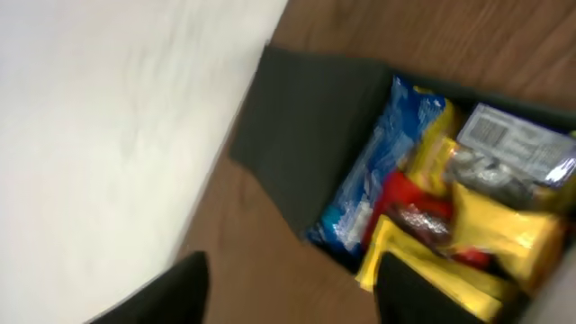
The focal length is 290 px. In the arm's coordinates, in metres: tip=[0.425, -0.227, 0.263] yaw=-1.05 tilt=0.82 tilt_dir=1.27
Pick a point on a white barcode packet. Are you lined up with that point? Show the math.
White barcode packet: pixel (528, 147)
Where the gripper would land if it went straight down: (424, 221)
Offset right in the picture ≈ 0.078 m
Offset up in the picture ≈ 0.060 m
Picture right, in the arm's axes = (cos(yaw), sin(yaw)) = (cos(-1.05), sin(-1.05)) = (0.498, -0.867)
Picture up, in the arm's axes = (-sin(yaw), cos(yaw)) = (0.867, 0.498)
Move = offset right · picture right + offset up · picture up = 0.078 · (0.498, -0.867) + 0.060 · (0.867, 0.498) = (0.091, -0.038) m
Target = tip + move = (0.425, -0.227) + (0.091, -0.038) = (0.516, -0.265) m
Distance to move = √(0.091² + (-0.038)²) = 0.099 m
Lined up (within 0.02 m)? 0.099 ≥ 0.02, so no
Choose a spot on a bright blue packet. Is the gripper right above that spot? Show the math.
Bright blue packet: pixel (415, 108)
Where the gripper would land if it went straight down: (424, 221)
Offset right in the picture ≈ -0.002 m
Offset up in the picture ≈ 0.105 m
Picture right, in the arm's axes = (cos(yaw), sin(yaw)) = (cos(-1.05), sin(-1.05)) = (0.498, -0.867)
Picture up, in the arm's axes = (-sin(yaw), cos(yaw)) = (0.867, 0.498)
Move = offset right · picture right + offset up · picture up = -0.002 · (0.498, -0.867) + 0.105 · (0.867, 0.498) = (0.090, 0.054) m
Target = tip + move = (0.425, -0.227) + (0.090, 0.054) = (0.515, -0.173) m
Distance to move = √(0.090² + 0.054²) = 0.105 m
Lined up (within 0.02 m)? 0.105 ≥ 0.02, so no
